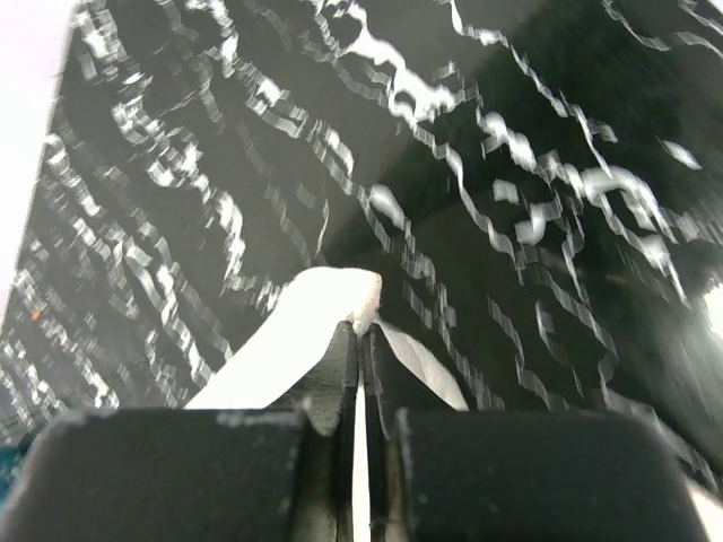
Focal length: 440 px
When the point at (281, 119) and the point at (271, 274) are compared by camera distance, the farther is the point at (271, 274).
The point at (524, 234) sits 209 mm from the camera.
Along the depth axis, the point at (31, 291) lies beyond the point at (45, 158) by 105 mm.
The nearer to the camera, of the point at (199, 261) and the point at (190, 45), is the point at (190, 45).
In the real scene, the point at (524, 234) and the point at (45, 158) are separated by 442 mm, point to point.
